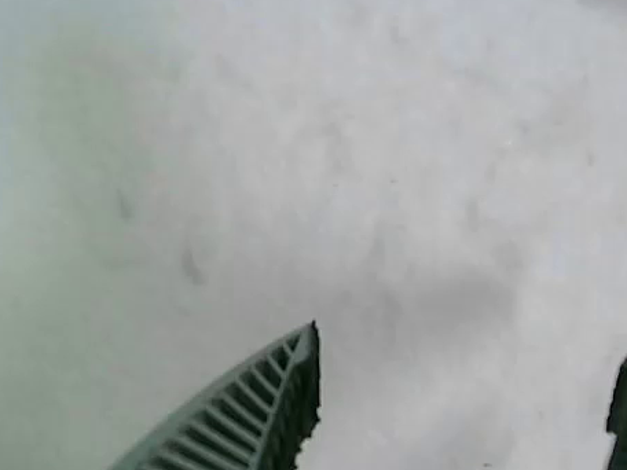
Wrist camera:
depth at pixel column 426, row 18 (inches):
6.5
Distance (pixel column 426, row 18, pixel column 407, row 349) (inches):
3.5
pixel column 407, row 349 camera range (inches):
6.2
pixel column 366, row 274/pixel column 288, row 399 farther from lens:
pixel column 366, row 274
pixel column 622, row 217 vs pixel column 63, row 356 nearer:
pixel column 622, row 217
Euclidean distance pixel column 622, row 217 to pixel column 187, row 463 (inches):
4.6
